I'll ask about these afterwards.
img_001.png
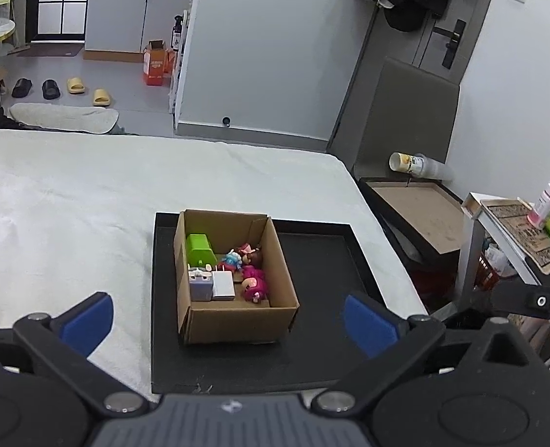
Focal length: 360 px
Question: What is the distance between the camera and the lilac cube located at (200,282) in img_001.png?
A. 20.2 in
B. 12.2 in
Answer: A

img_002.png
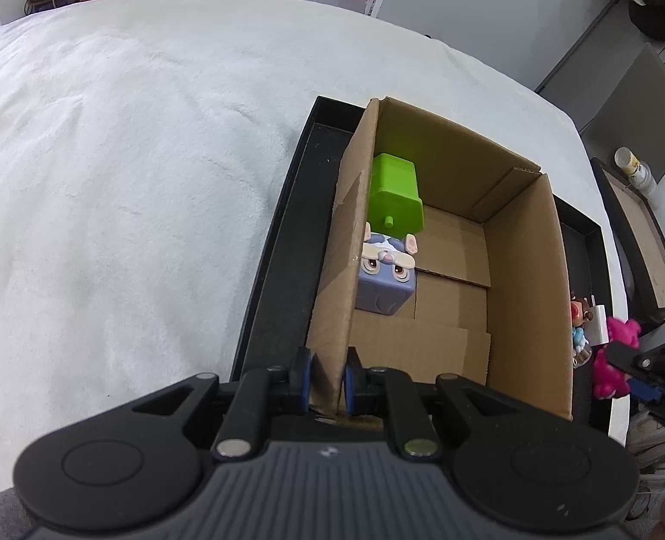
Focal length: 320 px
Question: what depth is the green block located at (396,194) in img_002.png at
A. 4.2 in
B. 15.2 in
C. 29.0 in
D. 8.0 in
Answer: D

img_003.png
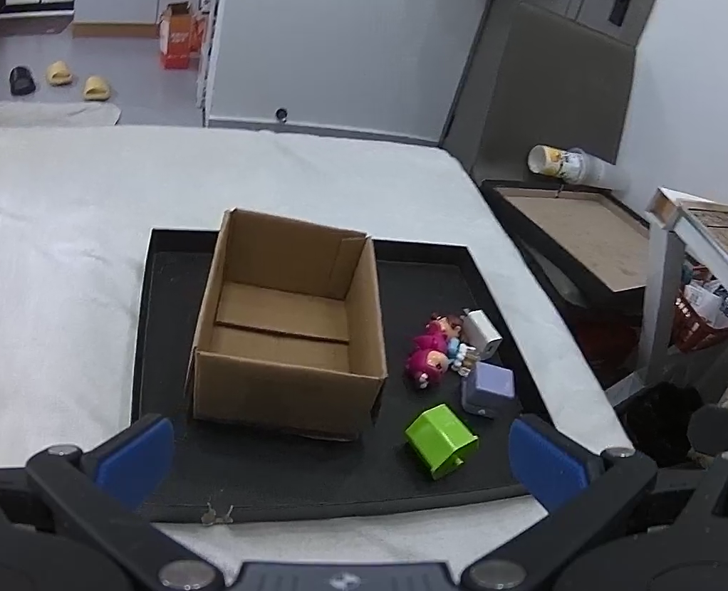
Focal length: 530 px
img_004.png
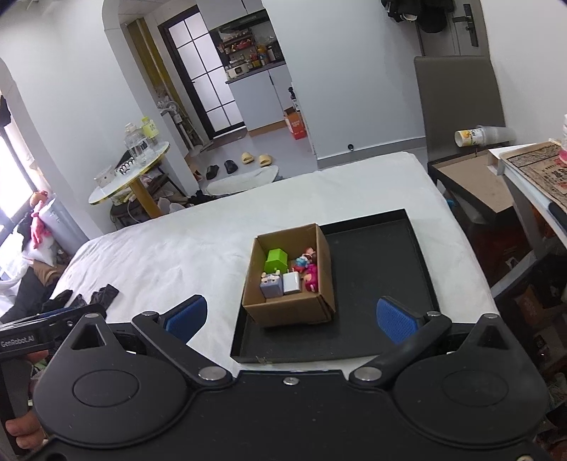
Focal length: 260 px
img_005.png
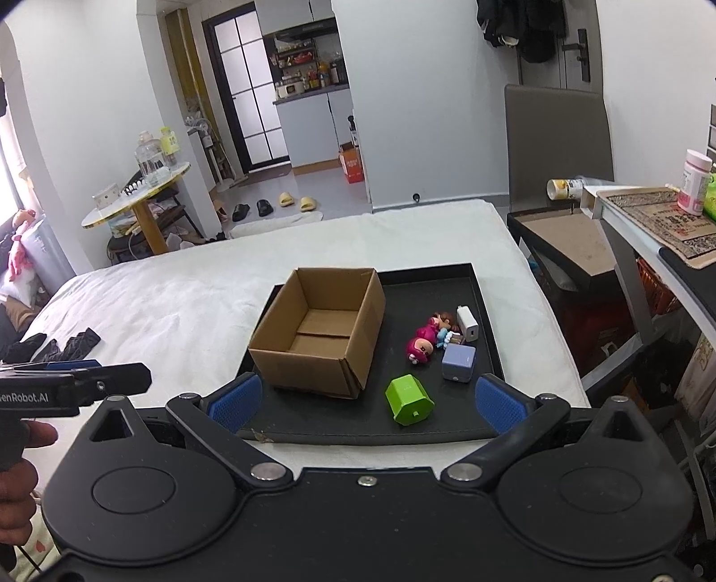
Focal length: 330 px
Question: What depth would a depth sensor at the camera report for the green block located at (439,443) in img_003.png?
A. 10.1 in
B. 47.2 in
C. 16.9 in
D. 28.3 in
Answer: C

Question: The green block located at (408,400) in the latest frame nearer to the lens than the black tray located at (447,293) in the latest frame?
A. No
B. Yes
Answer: B

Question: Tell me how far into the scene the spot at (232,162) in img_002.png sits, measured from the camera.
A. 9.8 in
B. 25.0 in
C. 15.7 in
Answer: A

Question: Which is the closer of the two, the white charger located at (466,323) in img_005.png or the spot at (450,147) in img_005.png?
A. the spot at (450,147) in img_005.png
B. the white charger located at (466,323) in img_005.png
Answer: B

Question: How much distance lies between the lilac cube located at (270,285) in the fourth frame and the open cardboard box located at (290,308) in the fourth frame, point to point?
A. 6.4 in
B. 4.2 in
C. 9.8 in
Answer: B

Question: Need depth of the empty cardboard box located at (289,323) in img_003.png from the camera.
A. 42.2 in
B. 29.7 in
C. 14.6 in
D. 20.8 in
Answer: D

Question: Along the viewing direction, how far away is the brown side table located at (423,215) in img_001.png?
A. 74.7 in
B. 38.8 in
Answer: B

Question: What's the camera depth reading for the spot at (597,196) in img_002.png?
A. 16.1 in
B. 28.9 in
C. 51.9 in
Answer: A

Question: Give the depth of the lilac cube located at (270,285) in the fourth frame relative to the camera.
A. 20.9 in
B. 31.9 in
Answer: A

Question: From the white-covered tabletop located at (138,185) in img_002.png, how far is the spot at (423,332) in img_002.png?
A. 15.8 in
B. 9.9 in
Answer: B

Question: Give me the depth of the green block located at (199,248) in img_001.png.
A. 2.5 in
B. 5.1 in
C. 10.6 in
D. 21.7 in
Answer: D

